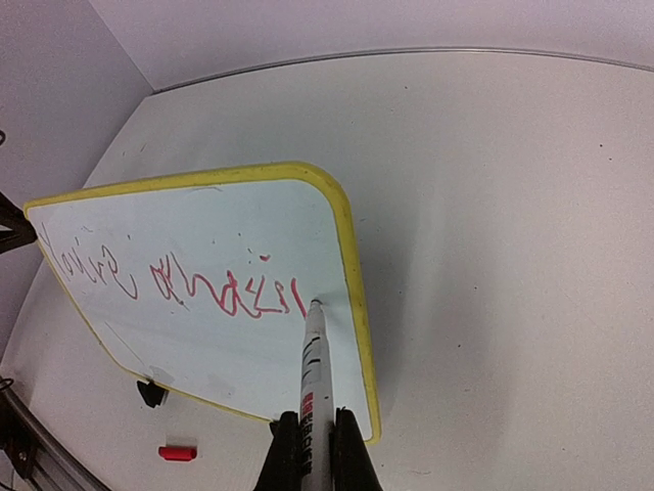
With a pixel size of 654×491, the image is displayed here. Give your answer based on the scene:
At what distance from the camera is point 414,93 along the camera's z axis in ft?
1.456

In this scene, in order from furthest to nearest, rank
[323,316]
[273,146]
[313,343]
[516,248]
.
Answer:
[273,146]
[516,248]
[323,316]
[313,343]

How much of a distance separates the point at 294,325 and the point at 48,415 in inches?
18.55

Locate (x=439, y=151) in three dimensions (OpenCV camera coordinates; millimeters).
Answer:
(137, -108, 379)

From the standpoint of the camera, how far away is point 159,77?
0.739m

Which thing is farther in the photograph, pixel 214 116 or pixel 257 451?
pixel 214 116

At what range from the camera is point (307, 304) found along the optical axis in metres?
0.163

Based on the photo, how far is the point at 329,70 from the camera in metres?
0.537

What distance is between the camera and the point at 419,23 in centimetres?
48.4

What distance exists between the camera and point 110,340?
0.981 feet

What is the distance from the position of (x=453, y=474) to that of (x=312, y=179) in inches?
9.63

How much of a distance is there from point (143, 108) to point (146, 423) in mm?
694

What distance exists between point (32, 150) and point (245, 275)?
0.674 meters

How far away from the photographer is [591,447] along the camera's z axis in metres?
0.189

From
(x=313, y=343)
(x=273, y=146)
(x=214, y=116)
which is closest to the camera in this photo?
(x=313, y=343)

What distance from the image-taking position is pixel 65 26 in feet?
1.698

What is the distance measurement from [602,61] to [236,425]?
28.26 inches

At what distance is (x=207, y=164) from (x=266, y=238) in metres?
0.402

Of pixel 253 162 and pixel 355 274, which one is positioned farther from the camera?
pixel 253 162

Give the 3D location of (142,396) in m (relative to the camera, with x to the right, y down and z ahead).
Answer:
(-0.182, 0.153, 0.308)

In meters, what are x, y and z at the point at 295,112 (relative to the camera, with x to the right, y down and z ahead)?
(-0.037, -0.201, 0.501)

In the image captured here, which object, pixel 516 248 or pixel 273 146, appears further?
pixel 273 146

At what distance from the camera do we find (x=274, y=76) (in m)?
0.582
